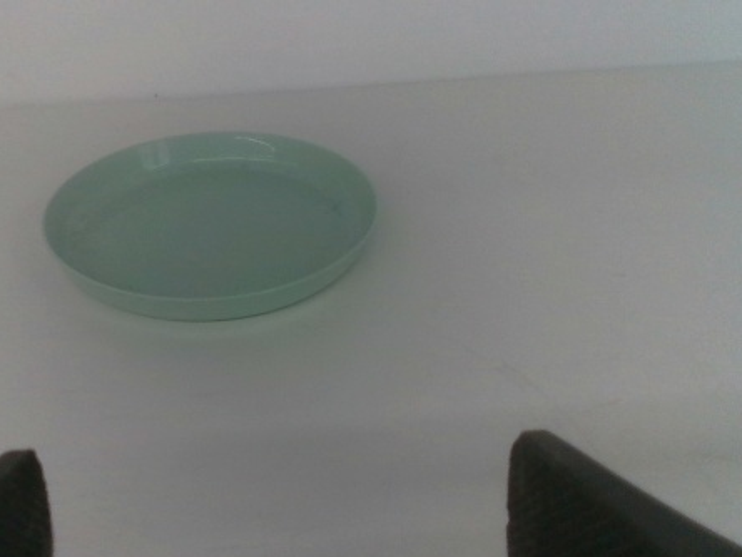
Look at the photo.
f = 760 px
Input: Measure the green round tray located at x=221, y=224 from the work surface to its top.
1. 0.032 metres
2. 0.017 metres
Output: 2.
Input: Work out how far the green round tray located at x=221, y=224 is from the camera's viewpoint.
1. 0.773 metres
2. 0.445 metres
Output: 2.
